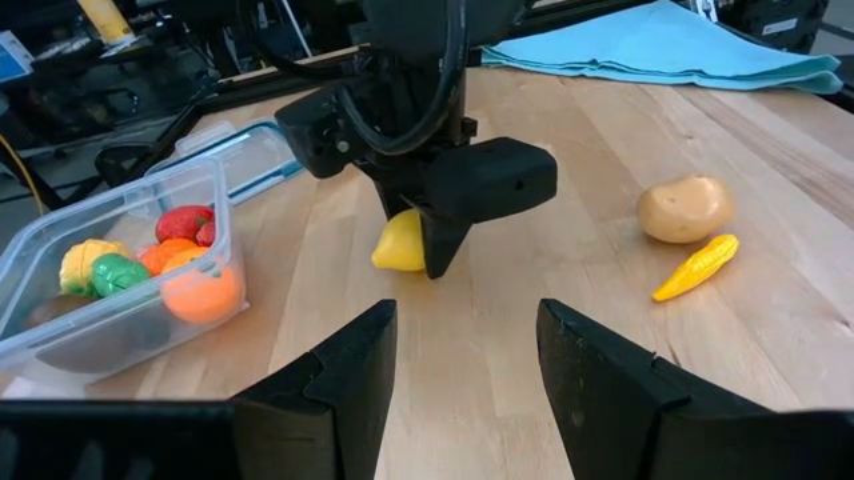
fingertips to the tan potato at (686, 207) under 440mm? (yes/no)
Yes
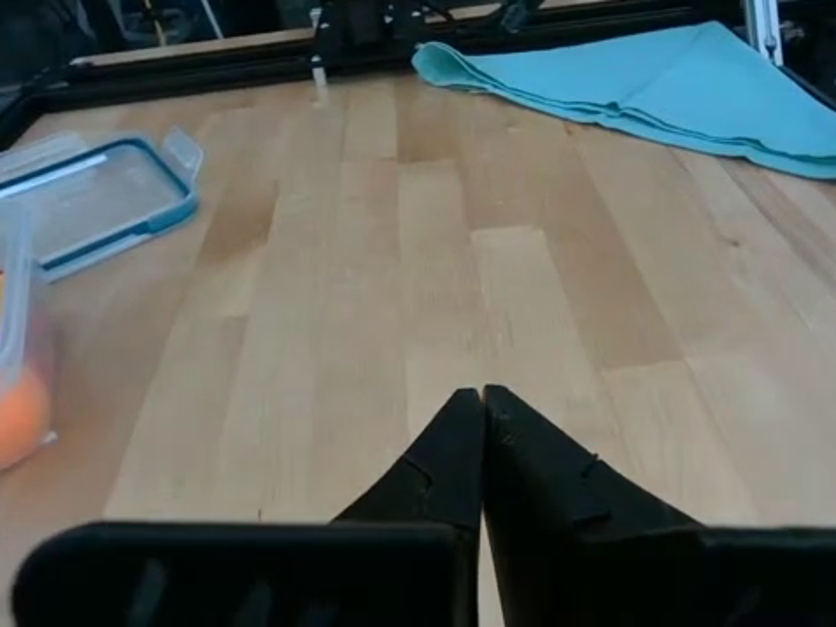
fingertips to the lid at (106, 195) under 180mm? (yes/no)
No
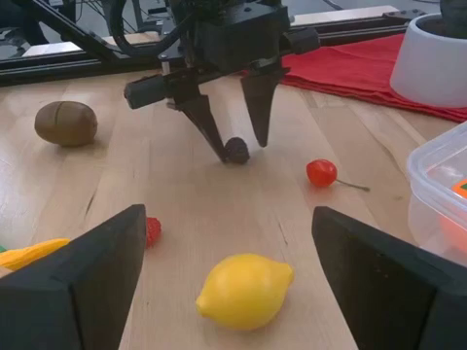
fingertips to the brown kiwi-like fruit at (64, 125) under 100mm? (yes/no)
No
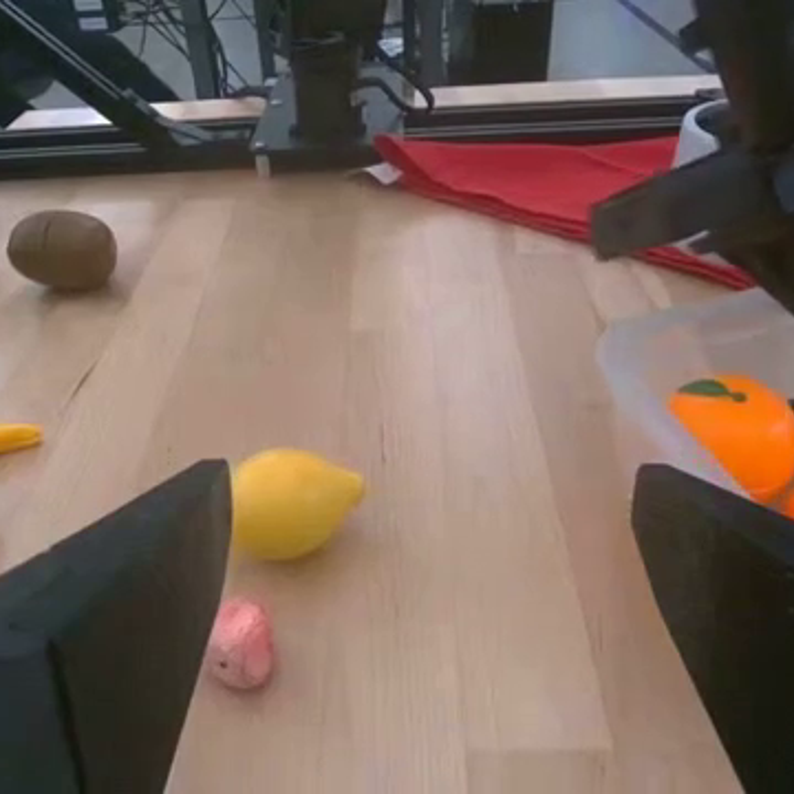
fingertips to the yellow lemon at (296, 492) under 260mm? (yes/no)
Yes
